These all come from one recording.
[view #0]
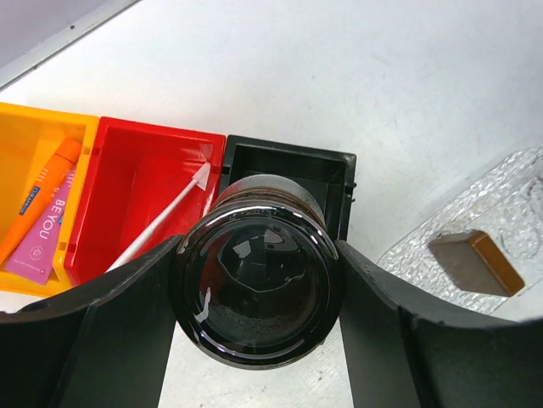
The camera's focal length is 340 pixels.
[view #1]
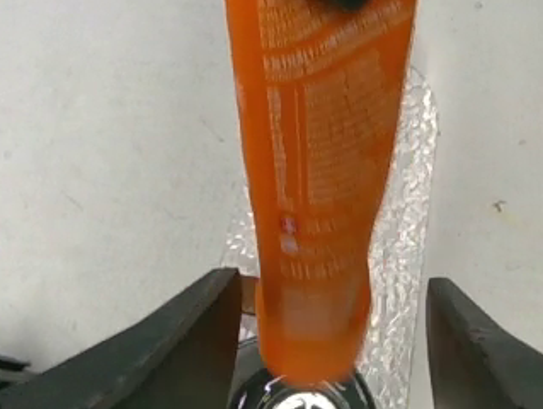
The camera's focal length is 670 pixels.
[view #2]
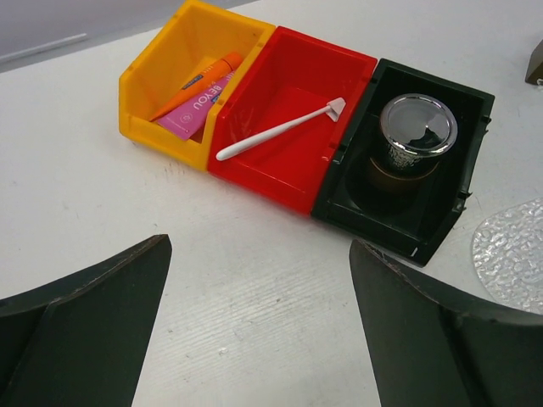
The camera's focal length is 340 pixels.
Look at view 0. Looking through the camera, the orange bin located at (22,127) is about 0.328 metres away.
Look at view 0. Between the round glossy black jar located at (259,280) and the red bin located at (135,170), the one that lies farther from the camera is the red bin.
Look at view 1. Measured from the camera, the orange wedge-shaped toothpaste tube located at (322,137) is 0.106 metres away.
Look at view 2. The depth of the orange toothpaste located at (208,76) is 0.401 metres.
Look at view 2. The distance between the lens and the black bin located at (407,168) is 0.287 metres.
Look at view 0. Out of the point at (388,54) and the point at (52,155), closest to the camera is the point at (52,155).
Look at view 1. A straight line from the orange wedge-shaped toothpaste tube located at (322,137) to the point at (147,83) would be 0.383 metres long.
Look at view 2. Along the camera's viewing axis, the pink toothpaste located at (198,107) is 0.376 metres out.
